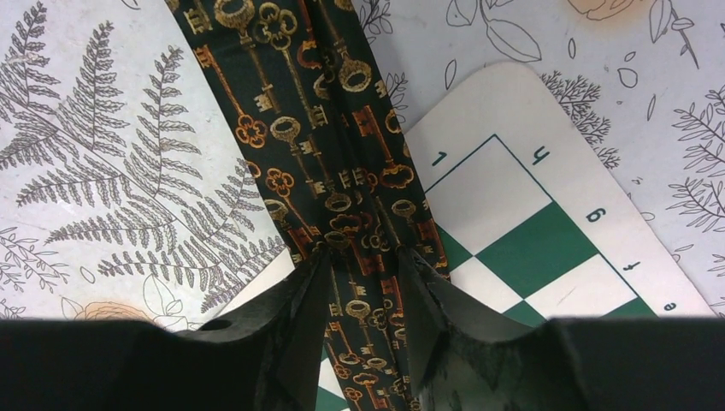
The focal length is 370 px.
Point x=678, y=244 is how far from the camera (m)? Just the number.
0.152

camera distance: point x=453, y=143 less than point x=14, y=262?
Yes.

Is point x=52, y=211 nearer the camera than point x=693, y=38 is?
No.

How far from the camera would you say point x=438, y=157 is (m)? Just the number.
0.129

